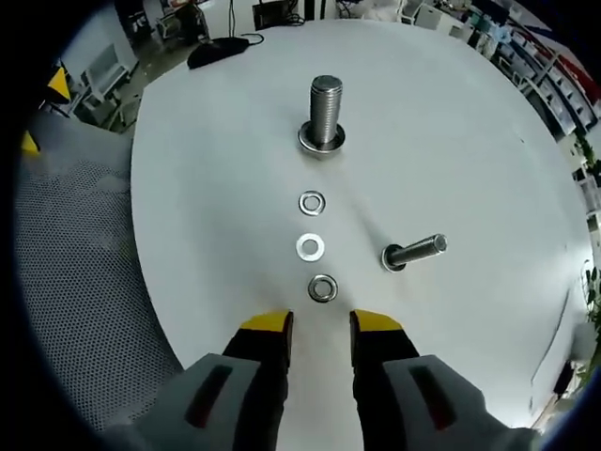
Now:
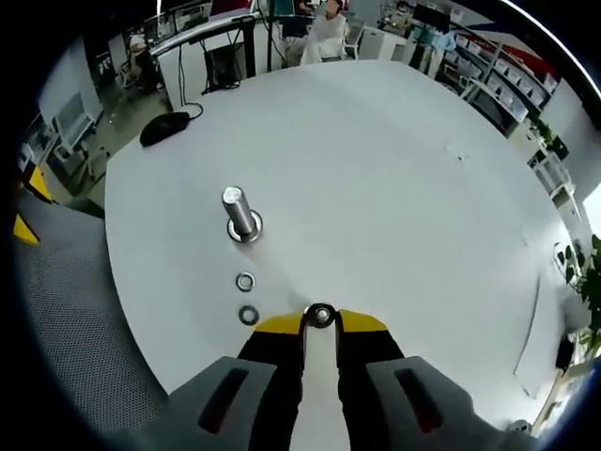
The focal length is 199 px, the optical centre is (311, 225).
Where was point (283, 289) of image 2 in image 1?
[359, 220]
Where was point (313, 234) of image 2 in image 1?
[397, 164]
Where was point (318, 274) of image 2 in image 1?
[401, 210]
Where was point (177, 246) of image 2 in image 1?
[223, 156]
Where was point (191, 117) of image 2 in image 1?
[250, 43]
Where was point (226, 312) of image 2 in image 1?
[279, 240]
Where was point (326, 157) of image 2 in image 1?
[406, 96]
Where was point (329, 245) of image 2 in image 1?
[413, 180]
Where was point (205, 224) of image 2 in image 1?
[264, 134]
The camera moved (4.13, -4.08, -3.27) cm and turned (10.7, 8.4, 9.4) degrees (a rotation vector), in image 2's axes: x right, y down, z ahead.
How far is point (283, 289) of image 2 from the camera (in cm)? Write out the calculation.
In image 1: (359, 220)
Lens distortion: small
Corrected for the turn = (359, 220) rotated by (-10.7, -8.4, -9.4) degrees = (331, 252)
Disparity in x = 331 - 283 = 48 px
Pixels from centre = 331 - 311 = 20 px
Depth = (focal length * move right - pixels from centre * move ahead) / disparity = (199 * 4.13 - 20 * (-3.27)) / 48 = (821.87 - (-65.4)) / 48 = 887.27 / 48 = 18.5 cm
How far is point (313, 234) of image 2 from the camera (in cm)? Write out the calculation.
In image 1: (397, 164)
Lens distortion: too large to triangulate
Depth by eye ~ 20.4 cm
